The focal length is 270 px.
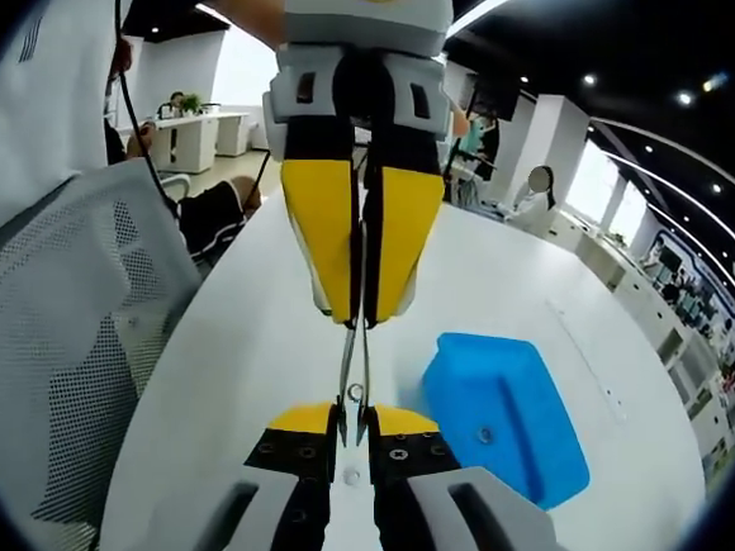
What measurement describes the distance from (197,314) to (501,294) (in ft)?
1.459

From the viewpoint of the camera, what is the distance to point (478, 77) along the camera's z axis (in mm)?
1477

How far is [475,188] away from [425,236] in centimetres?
258.8

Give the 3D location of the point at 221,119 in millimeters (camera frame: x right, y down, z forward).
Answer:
(-2085, -2297, 2989)

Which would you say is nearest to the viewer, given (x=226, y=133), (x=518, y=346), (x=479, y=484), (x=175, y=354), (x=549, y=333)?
(x=479, y=484)

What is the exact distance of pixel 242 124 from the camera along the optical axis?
10.710 ft

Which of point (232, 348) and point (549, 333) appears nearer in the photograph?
point (232, 348)

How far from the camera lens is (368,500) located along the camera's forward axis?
134mm

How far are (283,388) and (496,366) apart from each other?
21.2 cm

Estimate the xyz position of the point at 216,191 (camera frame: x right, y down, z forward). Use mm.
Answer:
(-501, -285, 763)

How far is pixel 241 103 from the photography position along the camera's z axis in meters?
3.435

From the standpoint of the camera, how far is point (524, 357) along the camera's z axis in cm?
23.9

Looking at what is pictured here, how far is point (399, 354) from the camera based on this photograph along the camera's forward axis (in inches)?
10.21

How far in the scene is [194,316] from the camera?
223 mm

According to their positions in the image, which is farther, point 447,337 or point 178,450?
point 447,337

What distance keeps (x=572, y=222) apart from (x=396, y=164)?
3.605m

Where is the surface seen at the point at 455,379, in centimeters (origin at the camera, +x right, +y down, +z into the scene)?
(6.6, 7.6, 18.0)

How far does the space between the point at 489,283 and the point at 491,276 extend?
2.9 centimetres

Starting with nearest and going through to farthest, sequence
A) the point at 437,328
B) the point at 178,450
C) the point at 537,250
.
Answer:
the point at 178,450
the point at 437,328
the point at 537,250

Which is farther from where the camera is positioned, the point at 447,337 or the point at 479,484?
the point at 447,337

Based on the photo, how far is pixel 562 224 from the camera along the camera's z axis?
2.818m

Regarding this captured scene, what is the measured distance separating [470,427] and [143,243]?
35.9cm

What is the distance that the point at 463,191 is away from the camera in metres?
2.349
